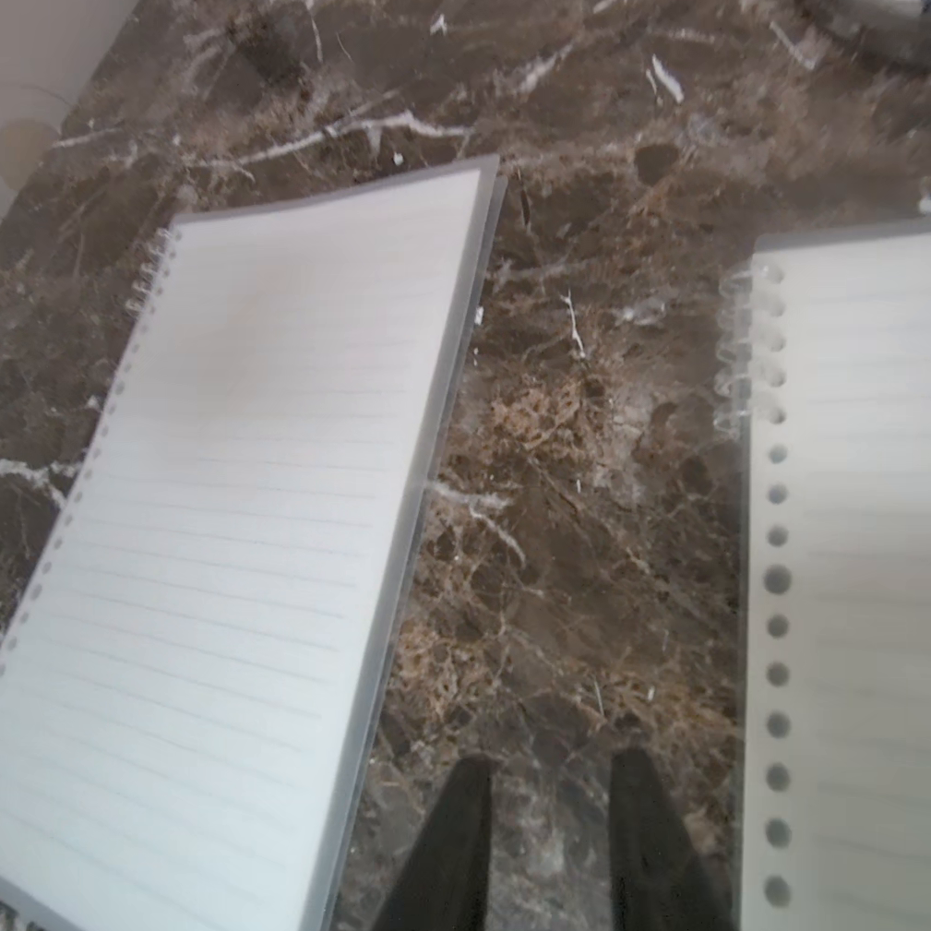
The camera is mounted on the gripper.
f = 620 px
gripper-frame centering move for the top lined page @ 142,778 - 5.3 in to the left / 3.8 in down
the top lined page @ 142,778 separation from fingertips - 7.1 in
